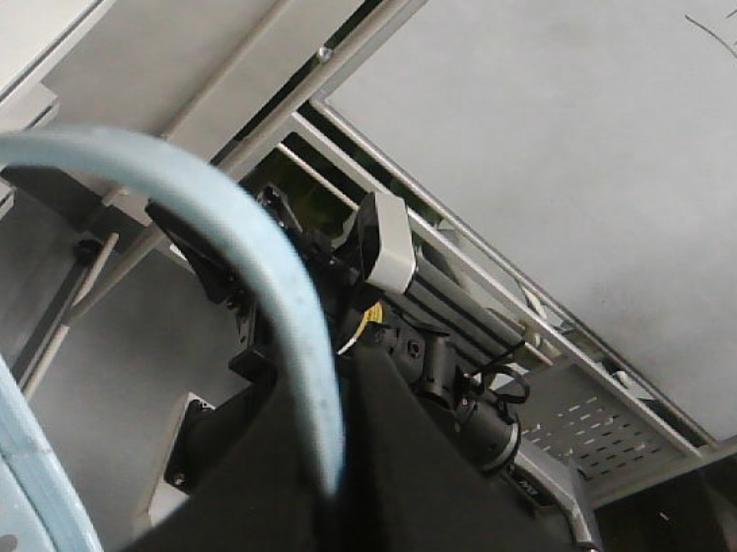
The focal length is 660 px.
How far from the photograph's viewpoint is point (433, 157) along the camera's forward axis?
1.035m

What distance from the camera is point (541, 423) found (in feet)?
4.676

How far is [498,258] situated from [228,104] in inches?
24.64

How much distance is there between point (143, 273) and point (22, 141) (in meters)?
1.653

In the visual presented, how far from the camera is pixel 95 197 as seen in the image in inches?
59.95

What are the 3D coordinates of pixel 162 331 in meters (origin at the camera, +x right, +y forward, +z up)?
(-0.491, 1.591, -0.132)

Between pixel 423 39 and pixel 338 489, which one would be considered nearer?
pixel 338 489

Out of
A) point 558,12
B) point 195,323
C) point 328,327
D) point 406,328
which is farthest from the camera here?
point 195,323

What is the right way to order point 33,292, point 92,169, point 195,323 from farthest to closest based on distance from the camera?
point 195,323
point 33,292
point 92,169

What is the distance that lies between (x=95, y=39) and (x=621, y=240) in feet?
3.379

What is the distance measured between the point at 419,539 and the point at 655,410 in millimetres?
1442

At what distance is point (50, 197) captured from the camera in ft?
4.994

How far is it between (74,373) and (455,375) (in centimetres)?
108.7

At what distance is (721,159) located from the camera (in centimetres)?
100.6

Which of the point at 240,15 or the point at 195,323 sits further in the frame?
the point at 195,323

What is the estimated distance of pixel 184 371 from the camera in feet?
5.143

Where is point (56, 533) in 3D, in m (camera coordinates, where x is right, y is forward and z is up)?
(-0.126, 0.275, -0.104)

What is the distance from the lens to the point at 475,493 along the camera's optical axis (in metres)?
0.078

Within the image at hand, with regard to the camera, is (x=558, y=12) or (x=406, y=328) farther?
(x=558, y=12)

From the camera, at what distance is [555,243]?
112.9 cm

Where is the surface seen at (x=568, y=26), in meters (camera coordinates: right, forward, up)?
(0.268, 0.891, 0.335)

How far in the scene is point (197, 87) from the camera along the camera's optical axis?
4.302 ft

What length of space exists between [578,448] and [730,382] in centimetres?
32.6
